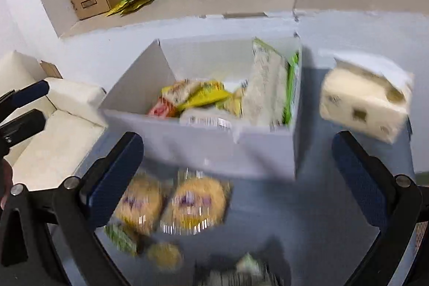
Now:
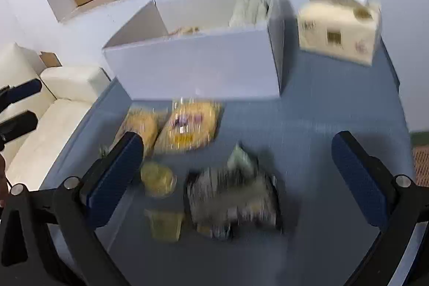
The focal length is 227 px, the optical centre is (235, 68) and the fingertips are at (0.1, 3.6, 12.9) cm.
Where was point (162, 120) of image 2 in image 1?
[167, 192]
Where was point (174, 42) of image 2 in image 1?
[184, 127]
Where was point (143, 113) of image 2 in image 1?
[146, 179]
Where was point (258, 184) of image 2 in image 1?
out of view
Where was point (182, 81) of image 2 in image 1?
[190, 151]
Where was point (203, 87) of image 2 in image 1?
[212, 159]
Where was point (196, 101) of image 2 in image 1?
[204, 175]
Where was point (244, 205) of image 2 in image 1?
out of view
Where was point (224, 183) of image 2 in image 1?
out of view
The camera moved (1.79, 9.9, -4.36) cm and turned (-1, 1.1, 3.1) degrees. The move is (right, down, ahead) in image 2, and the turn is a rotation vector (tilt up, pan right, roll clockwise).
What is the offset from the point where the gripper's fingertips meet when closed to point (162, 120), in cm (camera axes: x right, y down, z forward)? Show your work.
In image 1: (167, 192)
Lens distortion: too large to triangulate
Depth ≈ 31.9 cm
Right of the camera ≈ -10.9 cm
Down from the camera ≈ 7.8 cm
Offset = (right, down, depth) - fingertips = (-10.9, 7.8, 31.9) - (0.1, 3.6, 12.9) = (-11.0, 4.2, 19.0) cm
Between the fingers? no
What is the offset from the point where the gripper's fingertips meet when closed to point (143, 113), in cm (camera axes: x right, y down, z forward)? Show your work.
In image 1: (146, 179)
Lens distortion: too large to triangulate
Depth ≈ 33.7 cm
Right of the camera ≈ -14.8 cm
Down from the camera ≈ 7.2 cm
Offset = (right, down, depth) - fingertips = (-14.8, 7.2, 33.7) - (0.1, 3.6, 12.9) = (-14.9, 3.6, 20.8) cm
Between the fingers? no
